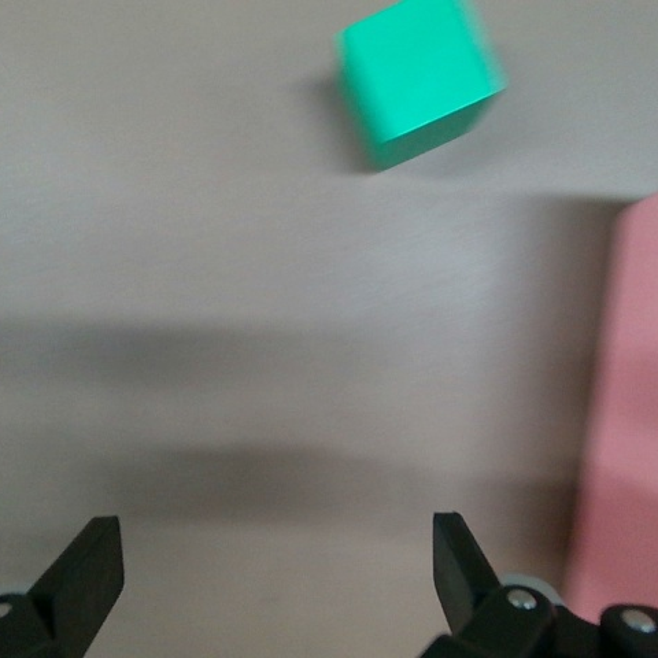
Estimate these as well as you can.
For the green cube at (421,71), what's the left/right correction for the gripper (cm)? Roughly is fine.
Right by 5cm
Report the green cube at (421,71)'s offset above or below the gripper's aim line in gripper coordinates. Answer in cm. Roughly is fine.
Up by 16cm
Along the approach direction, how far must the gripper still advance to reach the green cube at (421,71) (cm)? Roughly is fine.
6cm
